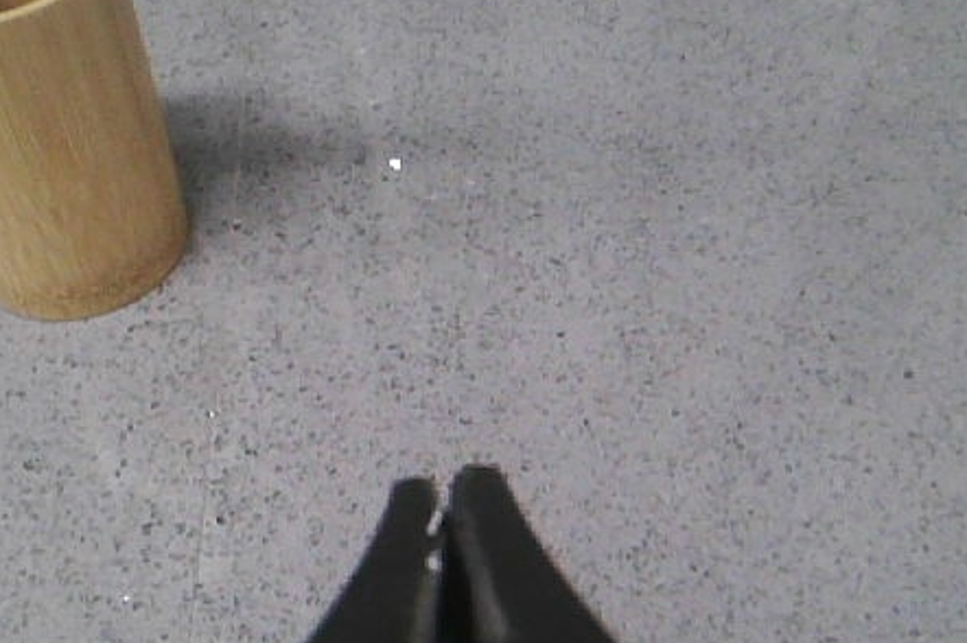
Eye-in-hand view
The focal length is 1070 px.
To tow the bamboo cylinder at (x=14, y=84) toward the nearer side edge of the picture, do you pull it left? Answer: yes
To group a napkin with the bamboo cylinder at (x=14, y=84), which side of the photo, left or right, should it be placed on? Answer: left
